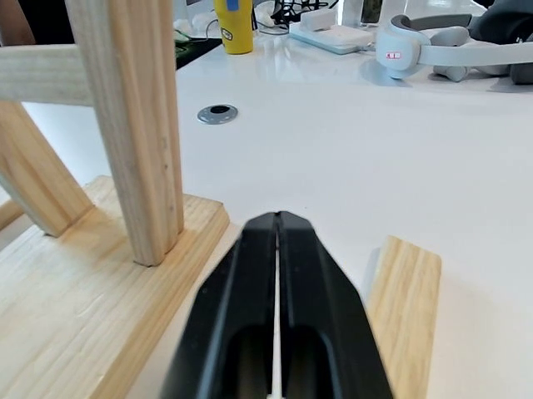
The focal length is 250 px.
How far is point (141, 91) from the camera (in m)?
0.102
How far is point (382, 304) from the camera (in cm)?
14.7
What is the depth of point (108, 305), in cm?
15.0
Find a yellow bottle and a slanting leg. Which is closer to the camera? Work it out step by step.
Yellow bottle: at (234, 12), depth ≈ 52.9 cm
Slanting leg: at (122, 36), depth ≈ 8.6 cm
Comparison: 8.6 < 52.9
Closer to the camera: slanting leg
